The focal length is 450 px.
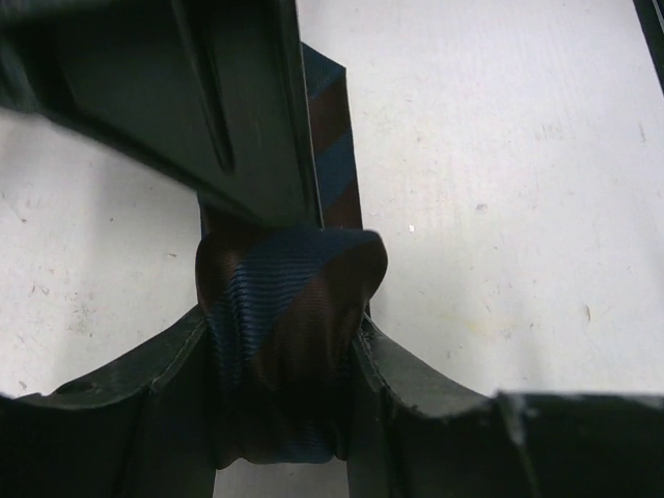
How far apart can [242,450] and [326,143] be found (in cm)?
13.2

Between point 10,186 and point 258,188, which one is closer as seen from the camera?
point 258,188

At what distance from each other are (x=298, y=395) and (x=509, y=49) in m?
0.207

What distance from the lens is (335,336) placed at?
120 mm

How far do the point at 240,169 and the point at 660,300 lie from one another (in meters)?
0.170

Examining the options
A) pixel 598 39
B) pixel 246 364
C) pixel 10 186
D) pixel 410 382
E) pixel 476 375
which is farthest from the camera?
pixel 598 39

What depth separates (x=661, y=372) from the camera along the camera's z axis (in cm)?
17.1

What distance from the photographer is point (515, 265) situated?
186mm

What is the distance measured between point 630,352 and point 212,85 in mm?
174

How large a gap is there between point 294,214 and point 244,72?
0.042m

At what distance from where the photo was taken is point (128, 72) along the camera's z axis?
0.337 ft

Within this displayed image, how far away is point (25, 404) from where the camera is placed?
0.129 feet

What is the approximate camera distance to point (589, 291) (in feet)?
0.601

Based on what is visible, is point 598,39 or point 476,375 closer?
point 476,375

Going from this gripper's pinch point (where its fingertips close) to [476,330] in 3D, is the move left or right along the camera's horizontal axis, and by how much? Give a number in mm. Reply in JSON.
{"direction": "right", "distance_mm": 71}

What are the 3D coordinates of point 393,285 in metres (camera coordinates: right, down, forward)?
(0.024, 0.015, 0.180)

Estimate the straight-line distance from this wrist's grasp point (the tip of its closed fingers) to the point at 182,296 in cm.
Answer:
5.0

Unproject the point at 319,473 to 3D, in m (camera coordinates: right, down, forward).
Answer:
(-0.005, 0.076, 0.150)

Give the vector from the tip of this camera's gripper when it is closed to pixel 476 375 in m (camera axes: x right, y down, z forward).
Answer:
(0.069, 0.027, 0.019)

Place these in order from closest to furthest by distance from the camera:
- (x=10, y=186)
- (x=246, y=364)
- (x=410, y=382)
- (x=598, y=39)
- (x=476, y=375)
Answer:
(x=410, y=382)
(x=246, y=364)
(x=476, y=375)
(x=10, y=186)
(x=598, y=39)

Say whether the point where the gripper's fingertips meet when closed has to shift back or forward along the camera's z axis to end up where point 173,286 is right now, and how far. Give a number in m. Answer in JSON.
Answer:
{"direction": "forward", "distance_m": 0.026}

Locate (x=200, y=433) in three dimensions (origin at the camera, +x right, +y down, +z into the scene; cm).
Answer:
(-2.9, 4.1, 9.8)

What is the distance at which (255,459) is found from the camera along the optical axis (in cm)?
12.6

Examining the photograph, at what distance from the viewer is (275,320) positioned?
0.384 ft

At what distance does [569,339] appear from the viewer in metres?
0.175

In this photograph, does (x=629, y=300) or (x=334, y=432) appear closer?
(x=334, y=432)

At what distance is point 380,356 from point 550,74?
200 mm
